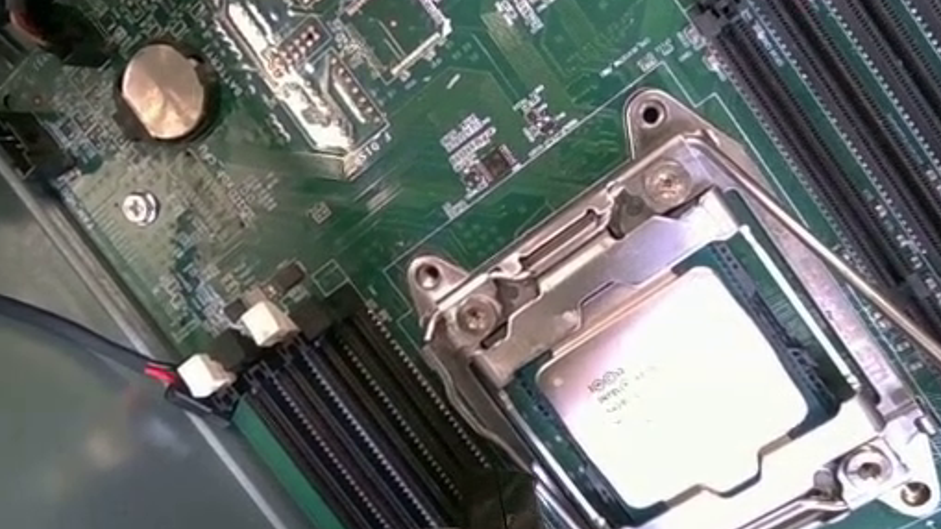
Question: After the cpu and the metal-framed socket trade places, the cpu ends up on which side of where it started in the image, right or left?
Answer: Left.

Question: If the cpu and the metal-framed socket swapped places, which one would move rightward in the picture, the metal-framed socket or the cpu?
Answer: The metal-framed socket.

